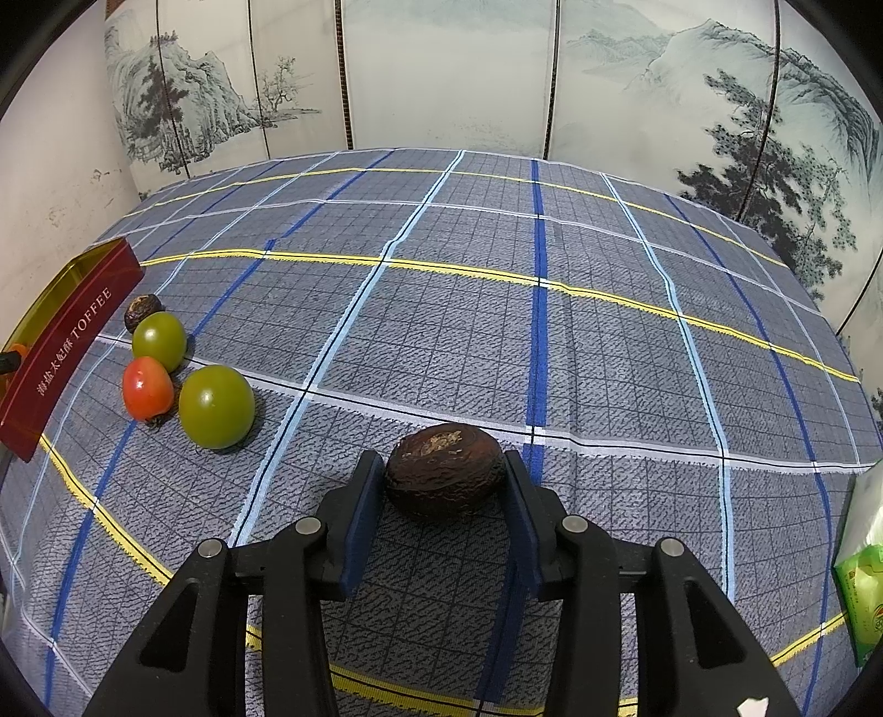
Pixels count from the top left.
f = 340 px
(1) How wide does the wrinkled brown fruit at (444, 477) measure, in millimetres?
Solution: 38 mm
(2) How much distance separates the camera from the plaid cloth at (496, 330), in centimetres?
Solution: 17.7 cm
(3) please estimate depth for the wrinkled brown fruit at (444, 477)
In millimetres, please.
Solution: 100 mm
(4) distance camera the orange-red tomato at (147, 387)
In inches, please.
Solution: 4.9 in
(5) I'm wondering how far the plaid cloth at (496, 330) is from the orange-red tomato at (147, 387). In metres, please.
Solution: 0.188 m
